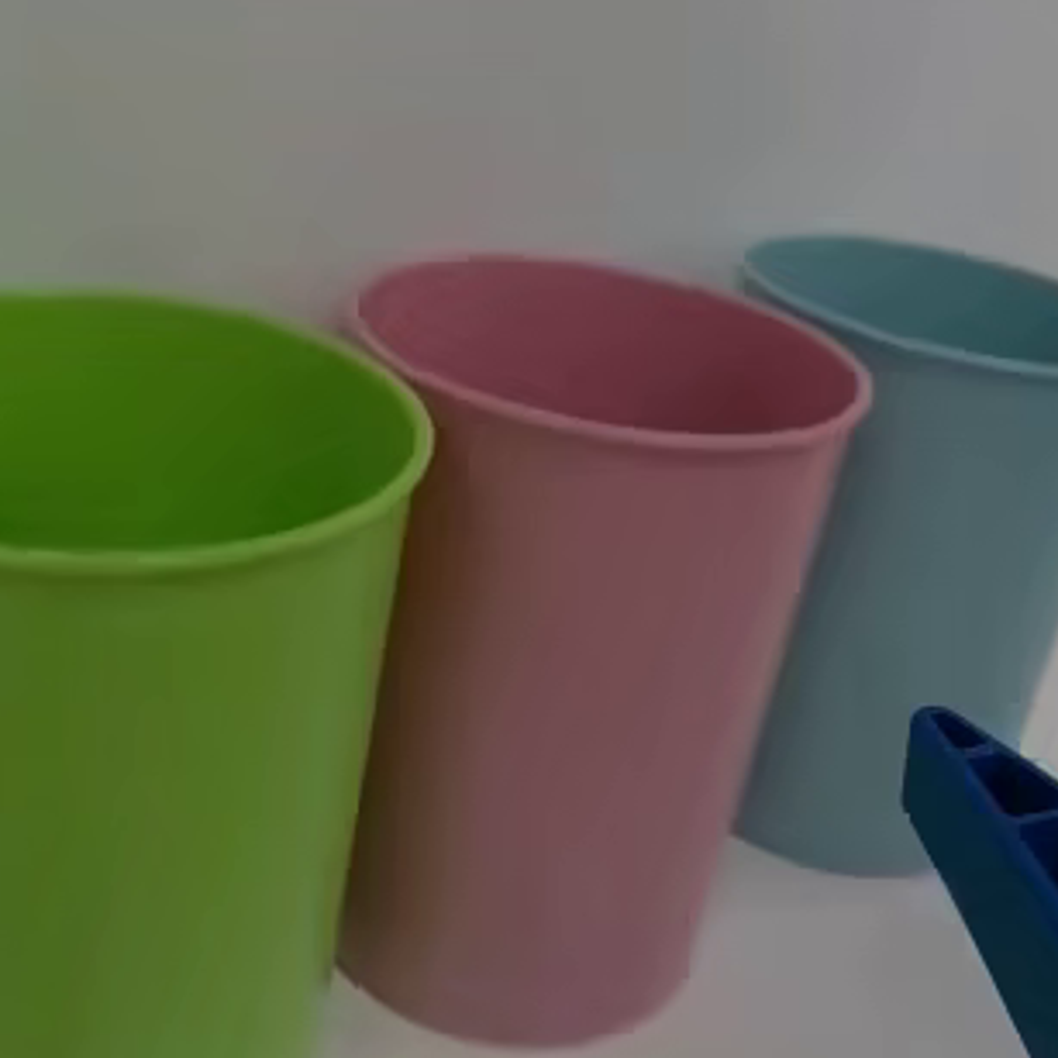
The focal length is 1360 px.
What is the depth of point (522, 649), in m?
0.386
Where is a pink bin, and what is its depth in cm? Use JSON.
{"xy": [604, 560], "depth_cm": 37.1}
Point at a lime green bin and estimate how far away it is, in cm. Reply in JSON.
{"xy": [112, 642], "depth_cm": 27.0}
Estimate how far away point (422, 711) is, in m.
0.406
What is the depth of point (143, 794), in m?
0.290
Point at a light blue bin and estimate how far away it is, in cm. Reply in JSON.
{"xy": [990, 446], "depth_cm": 46.9}
